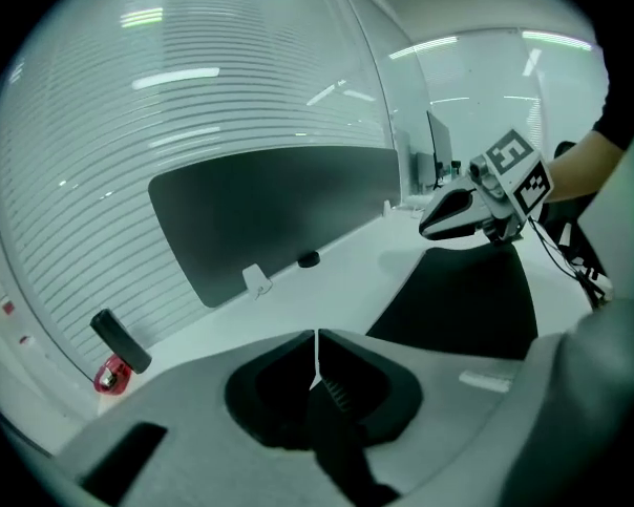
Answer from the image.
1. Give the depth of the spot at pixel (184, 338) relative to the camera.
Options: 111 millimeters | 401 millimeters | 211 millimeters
211 millimeters
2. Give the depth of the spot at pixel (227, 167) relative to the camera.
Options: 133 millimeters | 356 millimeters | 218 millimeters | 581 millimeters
218 millimeters
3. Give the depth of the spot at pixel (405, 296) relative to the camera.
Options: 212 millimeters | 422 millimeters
212 millimeters
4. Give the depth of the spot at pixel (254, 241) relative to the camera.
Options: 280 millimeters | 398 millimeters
280 millimeters
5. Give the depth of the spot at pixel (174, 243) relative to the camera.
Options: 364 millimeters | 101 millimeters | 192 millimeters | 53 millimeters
192 millimeters
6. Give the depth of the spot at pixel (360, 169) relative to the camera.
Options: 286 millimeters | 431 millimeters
431 millimeters
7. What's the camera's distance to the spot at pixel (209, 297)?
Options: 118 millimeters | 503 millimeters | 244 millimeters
244 millimeters
